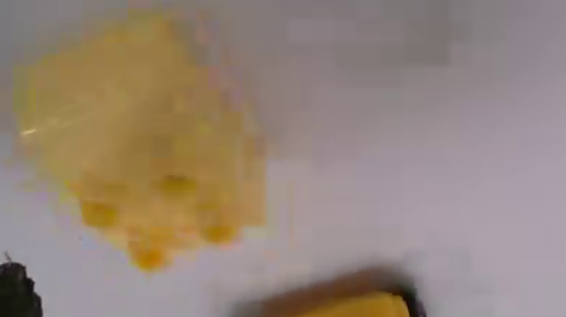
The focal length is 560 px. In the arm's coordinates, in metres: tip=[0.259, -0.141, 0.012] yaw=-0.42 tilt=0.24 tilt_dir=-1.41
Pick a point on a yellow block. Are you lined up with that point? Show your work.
Yellow block: pixel (145, 139)
Where the gripper would land: (278, 130)
Gap right in the image ~ -0.026 m
Gap up in the image ~ 0.016 m
Image right, in the arm's axes = (cos(yaw), sin(yaw)) = (cos(-0.42), sin(-0.42)) = (0.913, -0.408)
Image up, in the arm's axes = (-sin(yaw), cos(yaw)) = (0.408, 0.913)
Move = gap right * image right + gap up * image up = -0.026 * (0.913, -0.408) + 0.016 * (0.408, 0.913) = (-0.017, 0.025) m
Target = tip + move = (0.259, -0.141) + (-0.017, 0.025) = (0.242, -0.116) m
Length of the move = sqrt((-0.017)**2 + 0.025**2) = 0.030 m
Lined up (within 0.02 m)? 0.030 >= 0.02, so no
